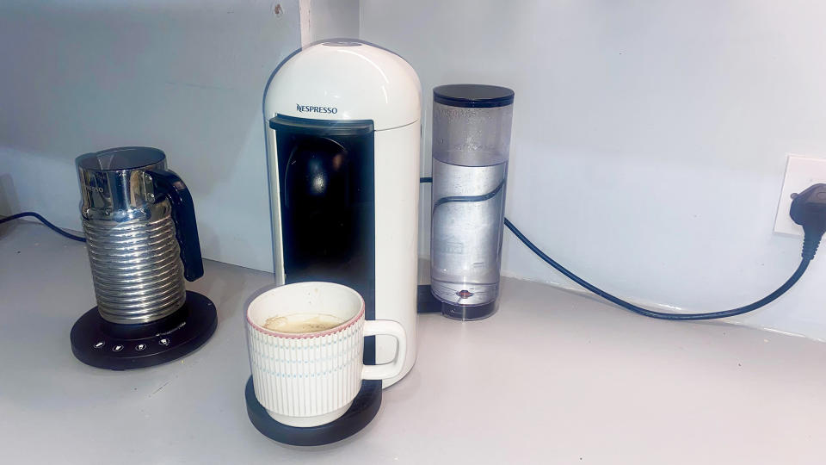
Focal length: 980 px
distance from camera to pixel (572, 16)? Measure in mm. 1006 mm.
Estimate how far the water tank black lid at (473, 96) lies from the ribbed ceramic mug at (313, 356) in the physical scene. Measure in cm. 32.3 cm.
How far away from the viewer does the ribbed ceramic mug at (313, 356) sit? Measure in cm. 79.5 cm.
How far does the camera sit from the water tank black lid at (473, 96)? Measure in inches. 38.0 in.
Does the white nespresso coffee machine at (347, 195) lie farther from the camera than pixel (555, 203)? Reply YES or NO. NO.
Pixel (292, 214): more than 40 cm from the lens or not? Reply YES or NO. YES.
